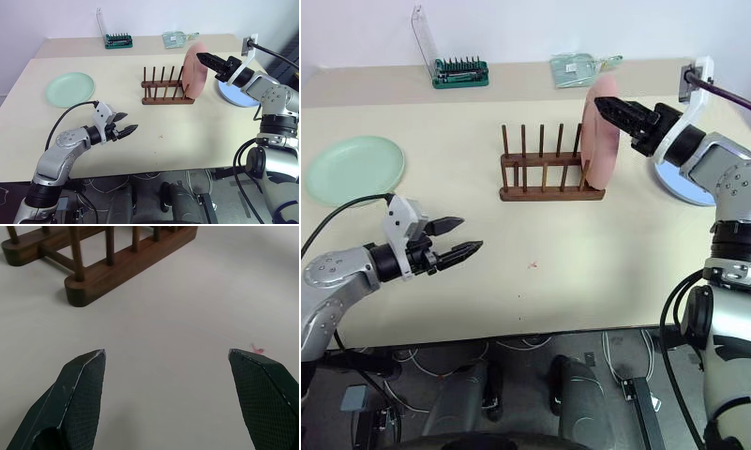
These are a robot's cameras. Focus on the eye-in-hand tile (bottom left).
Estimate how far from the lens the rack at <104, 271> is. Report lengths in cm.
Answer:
Approximately 22.2 centimetres.
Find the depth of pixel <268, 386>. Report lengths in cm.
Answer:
It's 7.2 centimetres away.
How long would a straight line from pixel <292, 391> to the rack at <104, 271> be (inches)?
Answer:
~7.6 inches
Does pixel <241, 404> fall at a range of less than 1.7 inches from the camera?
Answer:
no
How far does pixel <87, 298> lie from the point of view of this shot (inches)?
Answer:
That's 8.3 inches.
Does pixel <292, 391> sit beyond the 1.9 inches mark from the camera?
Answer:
yes
